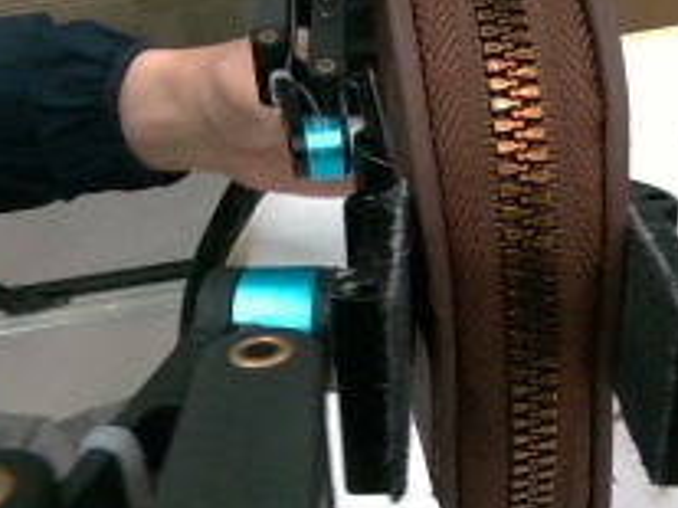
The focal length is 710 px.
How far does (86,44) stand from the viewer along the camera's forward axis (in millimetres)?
366

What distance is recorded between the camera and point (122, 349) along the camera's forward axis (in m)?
1.493

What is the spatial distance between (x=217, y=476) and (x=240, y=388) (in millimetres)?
12

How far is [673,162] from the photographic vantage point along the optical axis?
0.408 meters

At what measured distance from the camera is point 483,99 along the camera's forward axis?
3.60 inches

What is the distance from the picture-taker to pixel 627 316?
0.094 m

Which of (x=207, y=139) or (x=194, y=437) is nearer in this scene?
(x=194, y=437)

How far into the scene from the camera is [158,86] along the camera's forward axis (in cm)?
34.4

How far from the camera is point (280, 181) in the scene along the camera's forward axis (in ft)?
1.089

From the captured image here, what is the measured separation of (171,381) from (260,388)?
0.016 meters

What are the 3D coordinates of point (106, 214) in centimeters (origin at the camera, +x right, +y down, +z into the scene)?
(-59.4, -10.0, 197.0)

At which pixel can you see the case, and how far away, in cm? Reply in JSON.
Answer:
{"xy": [509, 260], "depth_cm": 9.3}

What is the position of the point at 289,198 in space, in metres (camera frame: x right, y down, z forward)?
(-0.029, -0.035, 0.458)

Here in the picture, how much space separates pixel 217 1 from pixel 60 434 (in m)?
1.592

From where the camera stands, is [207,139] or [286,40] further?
[207,139]

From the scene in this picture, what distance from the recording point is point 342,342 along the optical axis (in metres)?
0.081

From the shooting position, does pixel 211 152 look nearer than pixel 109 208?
Yes

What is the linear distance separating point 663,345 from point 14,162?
1.208ft
